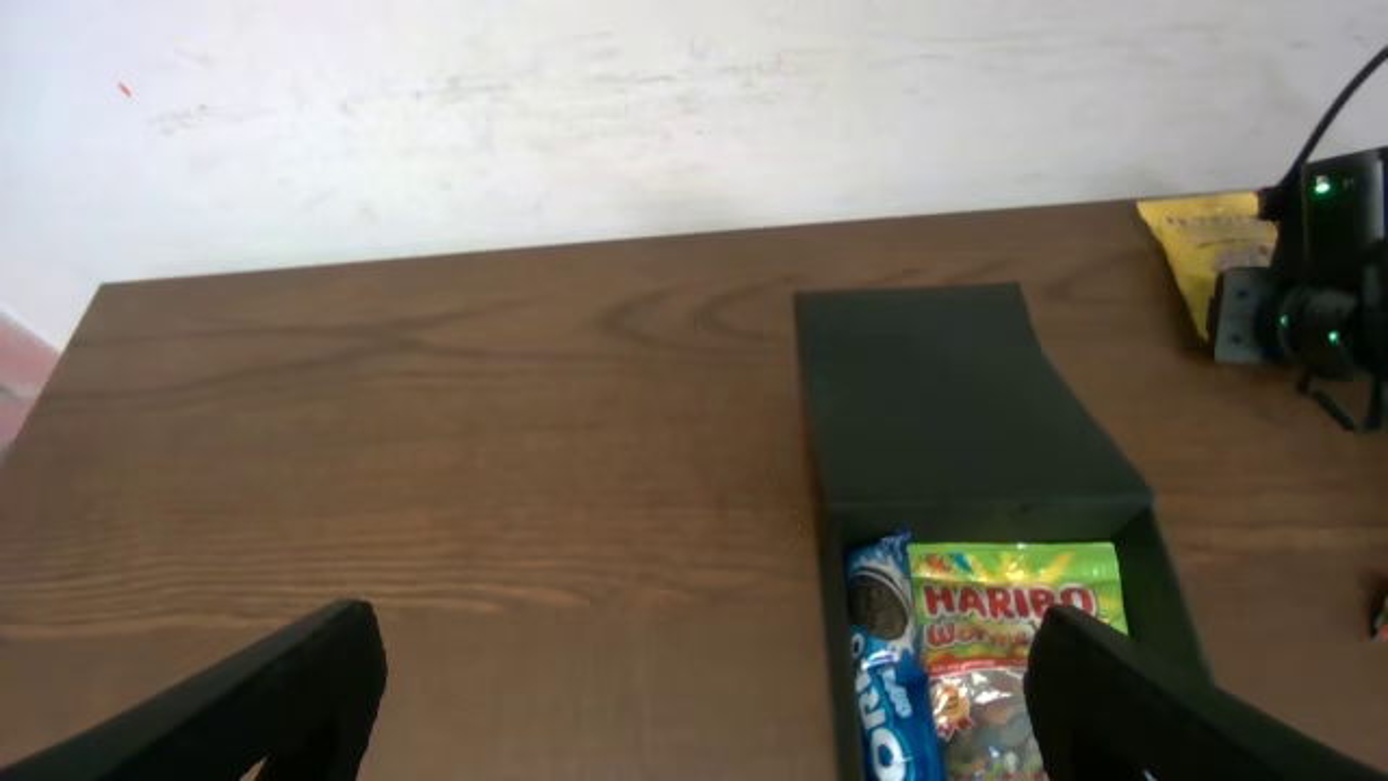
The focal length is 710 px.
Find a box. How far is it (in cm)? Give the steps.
Position in the image: (966, 456)
Endpoints: (818, 540), (1120, 452)
Apparent size = √((1120 - 818)² + (540 - 452)²) = 315 px
True size ≈ 20.9 cm
Distance = focal length × true size / apparent size = 710 × 20.9 / 315 = 47.1 cm
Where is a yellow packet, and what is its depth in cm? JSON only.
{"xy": [1211, 235], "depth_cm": 62.0}
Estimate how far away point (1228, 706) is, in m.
0.066
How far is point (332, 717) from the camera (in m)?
0.084
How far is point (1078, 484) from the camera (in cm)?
44.0
